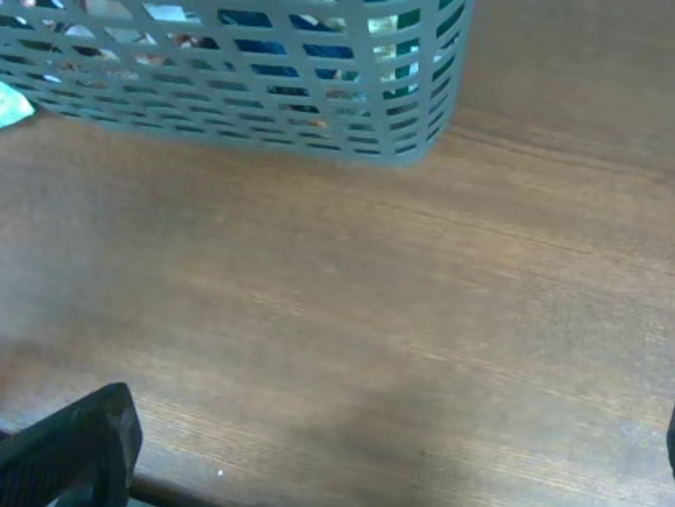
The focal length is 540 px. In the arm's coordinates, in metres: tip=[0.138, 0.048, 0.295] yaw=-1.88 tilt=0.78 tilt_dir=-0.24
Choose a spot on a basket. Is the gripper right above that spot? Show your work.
Basket: at (257, 41)
Where the gripper would land: (435, 409)
Offset right in the picture ≈ -0.089 m
Offset up in the picture ≈ 0.181 m
Picture right, in the arm's axes = (cos(yaw), sin(yaw)) = (cos(-1.88), sin(-1.88)) = (-0.304, -0.953)
Picture up, in the arm's axes = (-sin(yaw), cos(yaw)) = (0.953, -0.304)
Move = offset right · picture right + offset up · picture up = -0.089 · (-0.304, -0.953) + 0.181 · (0.953, -0.304) = (0.200, 0.030) m
Target = tip + move = (0.138, 0.048) + (0.200, 0.030) = (0.338, 0.078) m
Length of the move = √(0.200² + 0.030²) = 0.202 m
Lined up (within 0.02 m)? 0.202 ≥ 0.02, so no
